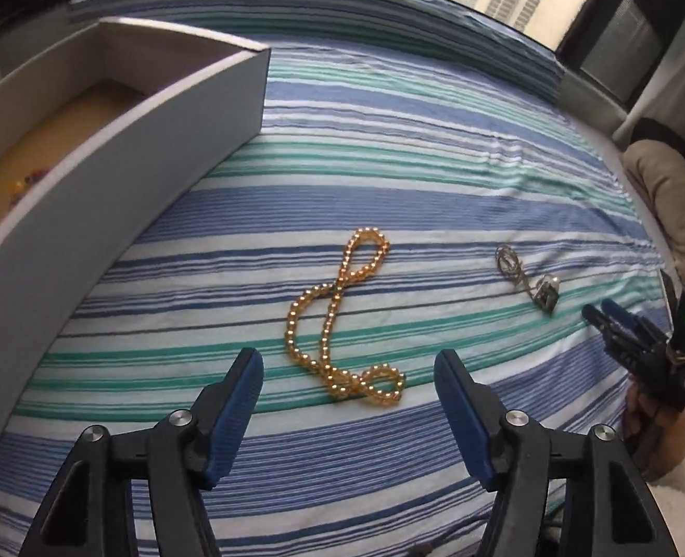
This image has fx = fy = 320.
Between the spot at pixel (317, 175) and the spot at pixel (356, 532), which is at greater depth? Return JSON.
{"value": "spot at pixel (317, 175)"}
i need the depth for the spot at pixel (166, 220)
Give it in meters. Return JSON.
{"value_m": 0.233}
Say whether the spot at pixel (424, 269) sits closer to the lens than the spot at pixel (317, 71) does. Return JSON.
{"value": true}
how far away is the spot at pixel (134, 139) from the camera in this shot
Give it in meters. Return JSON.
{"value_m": 0.158}
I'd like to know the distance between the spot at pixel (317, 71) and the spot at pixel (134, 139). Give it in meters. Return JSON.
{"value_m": 0.341}
